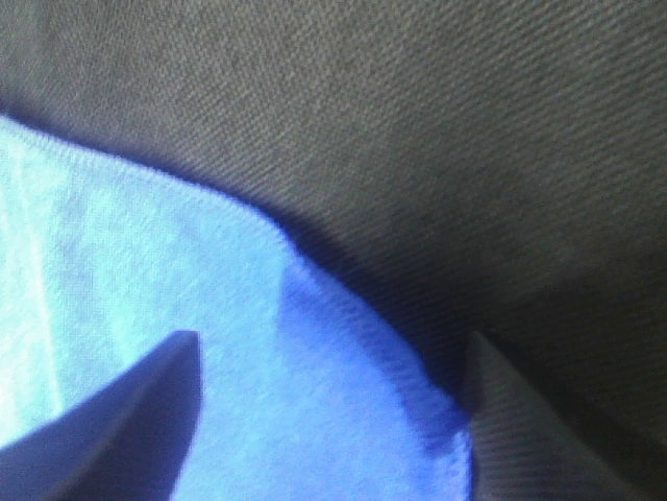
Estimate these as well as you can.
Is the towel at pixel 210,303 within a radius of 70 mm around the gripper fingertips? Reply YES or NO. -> YES
